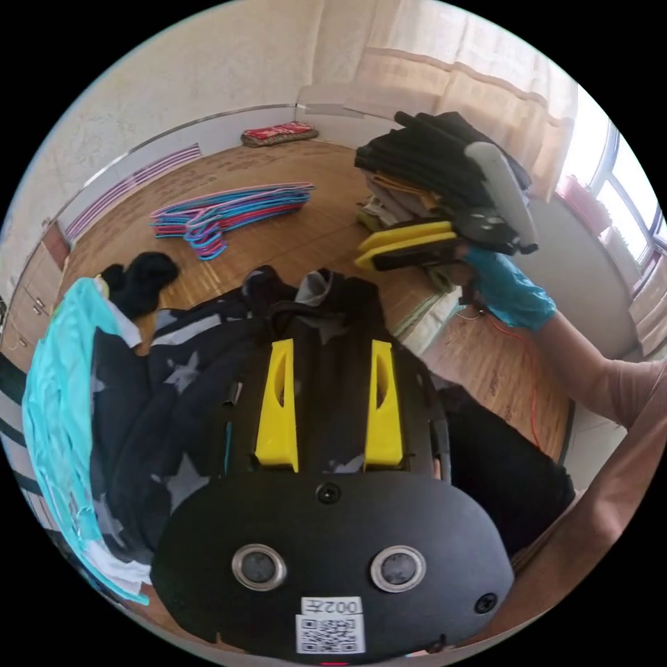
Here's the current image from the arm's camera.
Distance of the surface at (x=418, y=173) from the lens? Reply in plain English. -> It's roughly 10 inches from the lens.
Need the farther of the surface at (x=313, y=199) and the surface at (x=196, y=426) from the camera. Reply in plain English. -> My answer is the surface at (x=313, y=199).
Say how much deeper the surface at (x=275, y=212) sits than the surface at (x=438, y=299). Reply in plain English. -> Close to 3 inches.
What is the distance between the camera and the surface at (x=191, y=295)? Reply in plain English. -> Somewhere near 13 inches.
Compute the depth of the surface at (x=224, y=322) in camera coordinates. Reply in plain English. -> Estimated at 11 inches.
What's the as-the-crow-flies distance from the surface at (x=418, y=173) to the surface at (x=313, y=199)? Reply in plain English. -> Around 15 inches, point to point.
